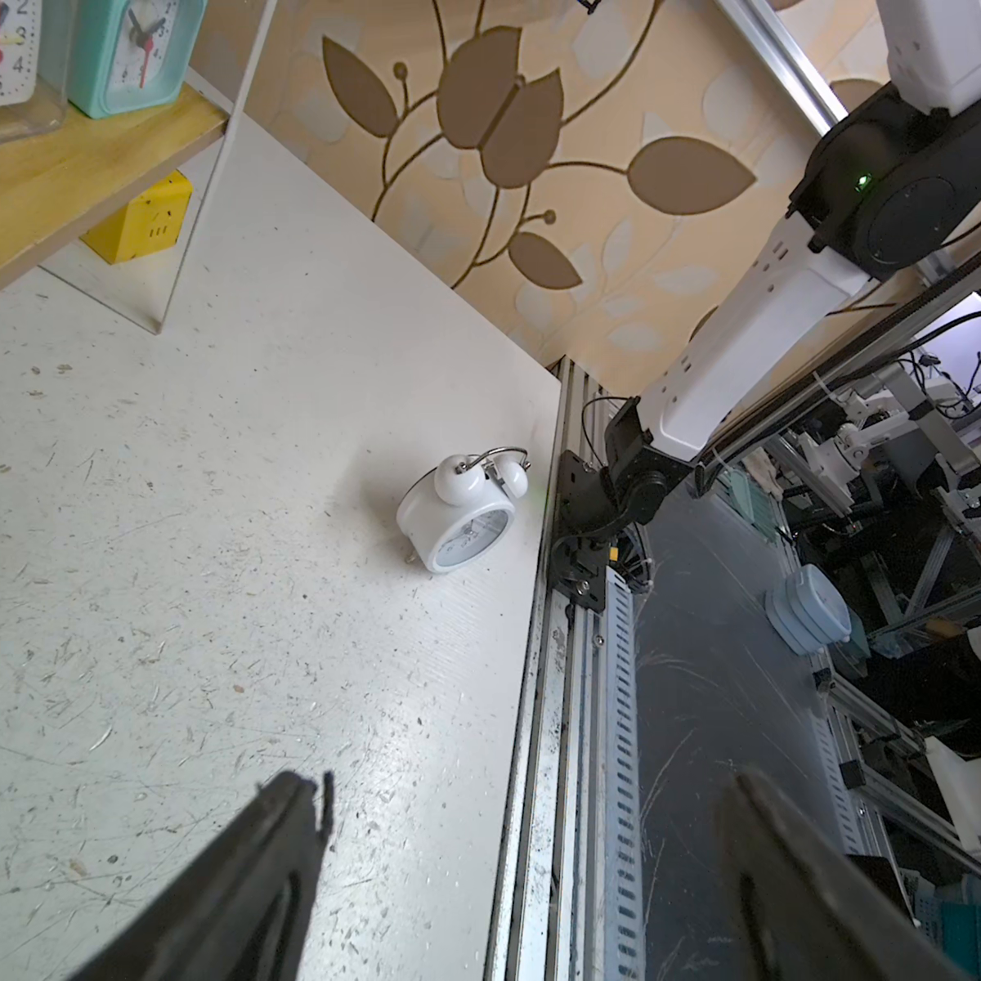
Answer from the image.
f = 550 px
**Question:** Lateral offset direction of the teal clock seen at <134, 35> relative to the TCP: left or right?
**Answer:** left

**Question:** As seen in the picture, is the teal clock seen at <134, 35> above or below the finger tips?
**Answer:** above

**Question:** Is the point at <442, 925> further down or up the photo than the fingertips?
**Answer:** down

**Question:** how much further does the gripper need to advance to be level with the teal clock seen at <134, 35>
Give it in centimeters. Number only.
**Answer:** 22.3

